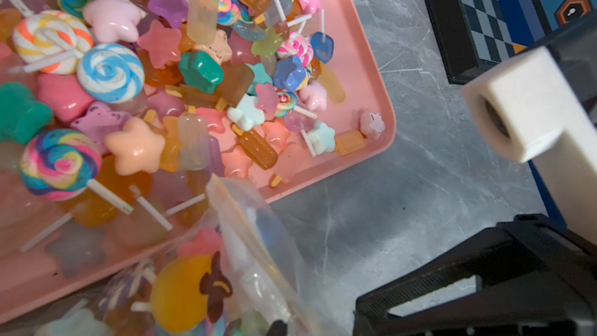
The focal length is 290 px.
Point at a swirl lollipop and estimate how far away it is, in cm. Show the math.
Pixel: (61, 158)
Edges: (74, 196), (85, 135)
Size in pixels = √((85 − 74)² + (196 − 135)²) = 62 px
Physical size ≈ 2.4 cm
Depth = focal length × physical size ÷ size in pixels = 290 × 2.4 ÷ 62 = 11.2 cm
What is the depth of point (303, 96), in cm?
21.9
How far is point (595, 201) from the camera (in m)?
0.11
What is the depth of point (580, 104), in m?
0.09
